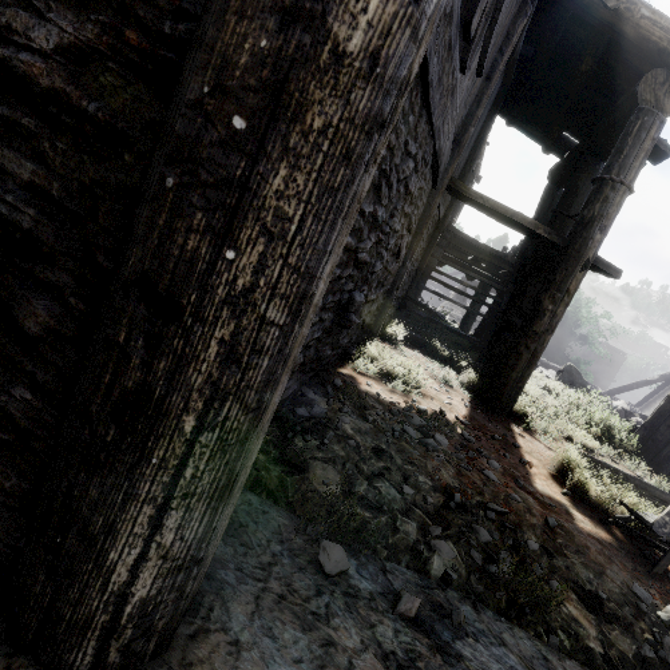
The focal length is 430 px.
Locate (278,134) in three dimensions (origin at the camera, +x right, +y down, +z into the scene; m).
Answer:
(-0.12, -0.44, 0.96)

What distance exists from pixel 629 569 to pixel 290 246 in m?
3.76

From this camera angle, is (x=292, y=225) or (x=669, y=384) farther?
(x=669, y=384)

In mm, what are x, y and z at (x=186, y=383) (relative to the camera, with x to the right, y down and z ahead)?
(-361, 120, 1051)

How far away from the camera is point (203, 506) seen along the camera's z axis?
3.92ft

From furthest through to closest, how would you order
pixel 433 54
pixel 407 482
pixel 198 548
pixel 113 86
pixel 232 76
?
pixel 407 482 > pixel 433 54 > pixel 198 548 > pixel 113 86 > pixel 232 76

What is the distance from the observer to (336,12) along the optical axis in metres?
0.94

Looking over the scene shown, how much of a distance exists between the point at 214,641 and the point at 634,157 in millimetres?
6527

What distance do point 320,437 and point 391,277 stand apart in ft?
9.07

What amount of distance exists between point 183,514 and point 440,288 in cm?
5179

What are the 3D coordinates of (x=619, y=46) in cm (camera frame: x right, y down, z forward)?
(400, -403, 605)

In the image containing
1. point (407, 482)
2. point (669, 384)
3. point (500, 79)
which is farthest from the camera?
point (669, 384)

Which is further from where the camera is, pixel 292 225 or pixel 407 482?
pixel 407 482

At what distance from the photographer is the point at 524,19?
5.43 m

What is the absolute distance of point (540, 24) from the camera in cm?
691

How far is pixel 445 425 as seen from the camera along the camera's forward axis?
4.22 m

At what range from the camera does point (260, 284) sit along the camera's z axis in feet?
3.43

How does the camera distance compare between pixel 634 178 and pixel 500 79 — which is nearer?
pixel 634 178

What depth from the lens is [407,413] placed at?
4104mm

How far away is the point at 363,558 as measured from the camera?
233cm

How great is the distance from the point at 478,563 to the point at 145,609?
6.95 ft

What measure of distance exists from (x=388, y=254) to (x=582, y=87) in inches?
223

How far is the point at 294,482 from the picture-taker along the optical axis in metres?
2.59
